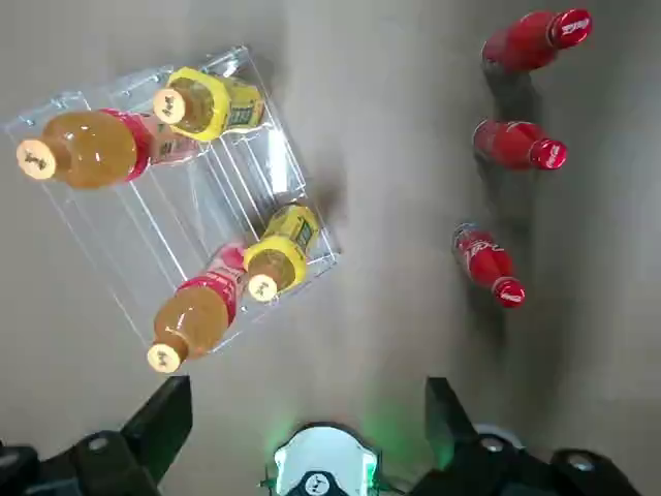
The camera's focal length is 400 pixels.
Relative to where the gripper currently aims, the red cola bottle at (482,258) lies 18 centimetres right and 1 centimetre up.
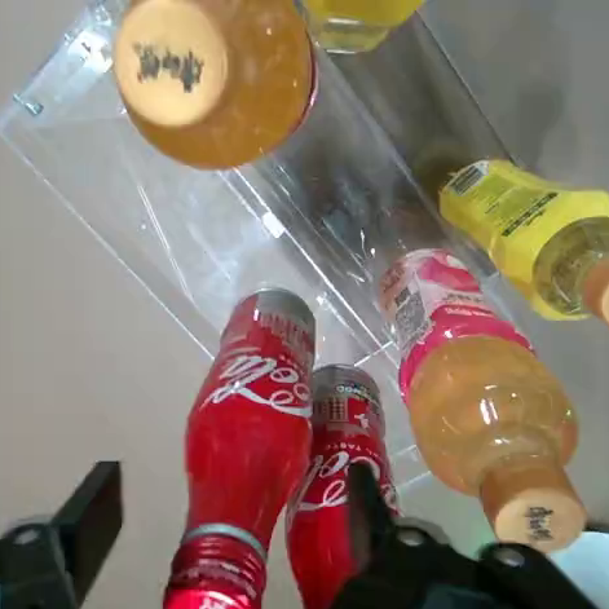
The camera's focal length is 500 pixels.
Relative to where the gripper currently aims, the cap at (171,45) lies 1 centimetre left and 12 centimetres up.
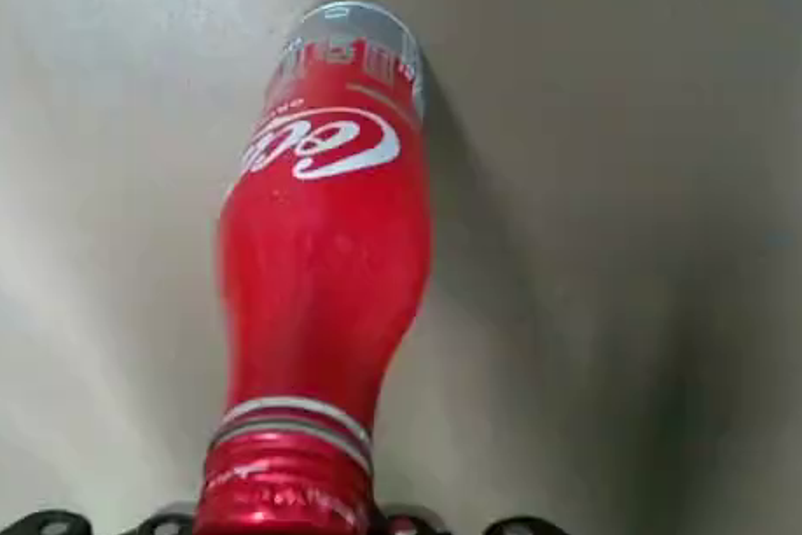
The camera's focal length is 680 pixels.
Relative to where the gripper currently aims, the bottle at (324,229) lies 0 centimetres right and 6 centimetres up.
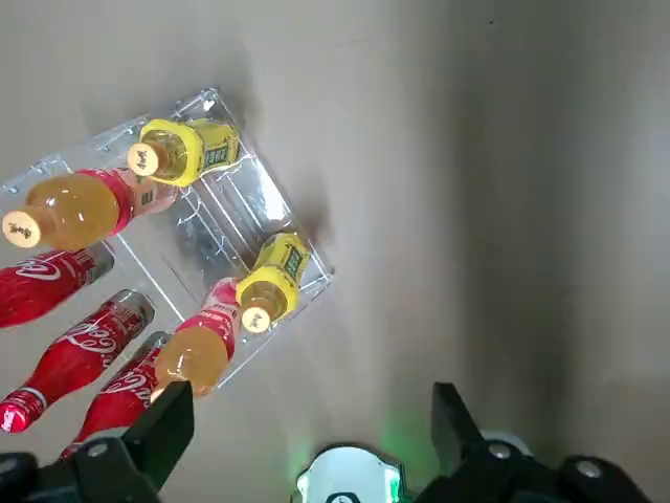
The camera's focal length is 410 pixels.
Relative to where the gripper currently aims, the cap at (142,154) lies 17 centimetres left and 11 centimetres up.
